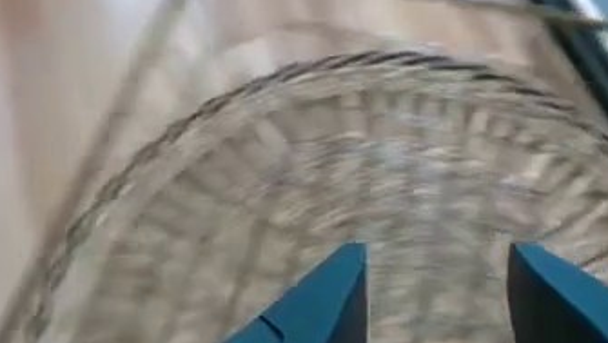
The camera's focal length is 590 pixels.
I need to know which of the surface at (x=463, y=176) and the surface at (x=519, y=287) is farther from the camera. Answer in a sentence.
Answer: The surface at (x=463, y=176) is further away.
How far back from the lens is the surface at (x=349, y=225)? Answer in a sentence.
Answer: Its depth is about 0.349 meters.
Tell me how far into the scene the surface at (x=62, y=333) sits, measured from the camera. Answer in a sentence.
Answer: Its depth is about 0.348 meters.
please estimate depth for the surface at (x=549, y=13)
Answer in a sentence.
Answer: I'd estimate 0.395 meters.
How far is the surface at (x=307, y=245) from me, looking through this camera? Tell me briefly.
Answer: 0.347 meters.
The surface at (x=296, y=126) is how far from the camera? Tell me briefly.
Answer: Looks like 0.382 meters.
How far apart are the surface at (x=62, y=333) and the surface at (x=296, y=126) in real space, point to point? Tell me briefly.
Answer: About 0.178 meters, straight-line.
